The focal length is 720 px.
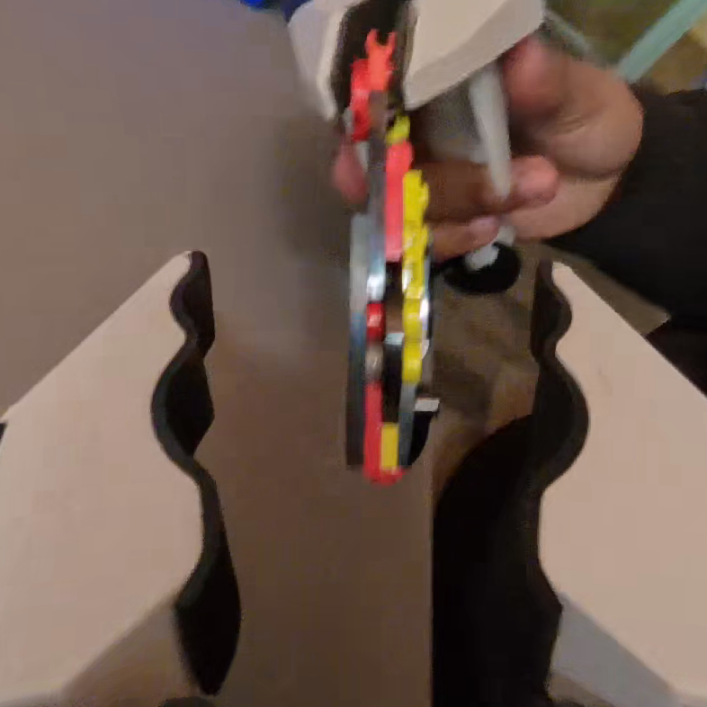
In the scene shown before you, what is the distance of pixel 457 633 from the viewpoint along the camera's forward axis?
8.90 inches

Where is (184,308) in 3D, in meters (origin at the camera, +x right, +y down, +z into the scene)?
(-0.027, -0.008, 0.119)

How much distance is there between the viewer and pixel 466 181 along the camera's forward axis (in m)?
0.237

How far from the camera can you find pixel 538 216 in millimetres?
290

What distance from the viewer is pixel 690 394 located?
96mm

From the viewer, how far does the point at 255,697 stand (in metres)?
0.183

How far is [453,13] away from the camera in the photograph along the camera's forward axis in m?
0.151

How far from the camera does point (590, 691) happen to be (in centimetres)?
7.0

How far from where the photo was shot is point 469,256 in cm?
27.3

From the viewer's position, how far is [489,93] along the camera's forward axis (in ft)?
0.578
